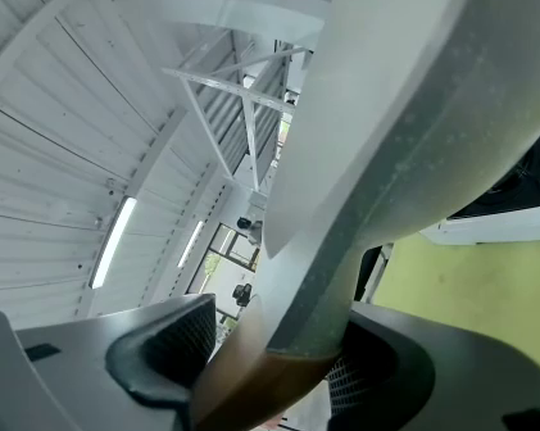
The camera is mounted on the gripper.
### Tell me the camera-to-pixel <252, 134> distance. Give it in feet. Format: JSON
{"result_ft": 4.1}

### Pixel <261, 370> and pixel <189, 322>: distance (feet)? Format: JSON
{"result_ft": 0.1}

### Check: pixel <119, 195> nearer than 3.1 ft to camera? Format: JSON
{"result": false}

